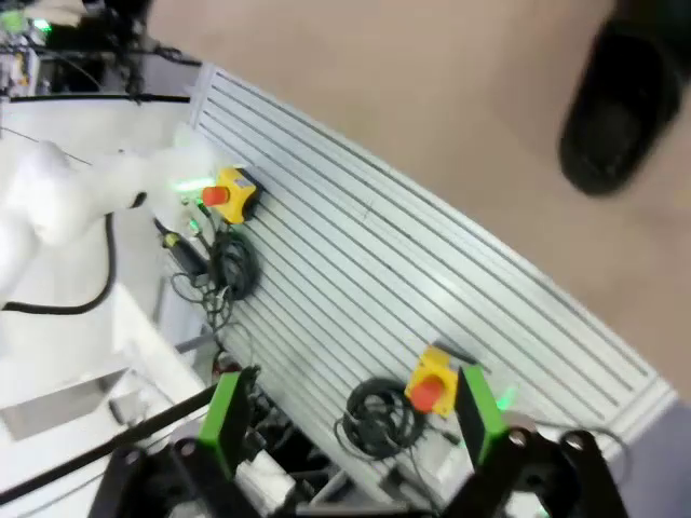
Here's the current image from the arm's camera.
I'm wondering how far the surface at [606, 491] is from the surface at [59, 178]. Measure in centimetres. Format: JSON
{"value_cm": 71.9}

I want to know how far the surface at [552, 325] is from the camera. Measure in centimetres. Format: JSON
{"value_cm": 47.1}

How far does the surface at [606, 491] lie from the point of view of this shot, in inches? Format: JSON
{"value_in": 2.6}

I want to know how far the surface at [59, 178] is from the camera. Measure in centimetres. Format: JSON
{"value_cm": 51.1}

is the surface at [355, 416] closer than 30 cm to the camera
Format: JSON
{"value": false}

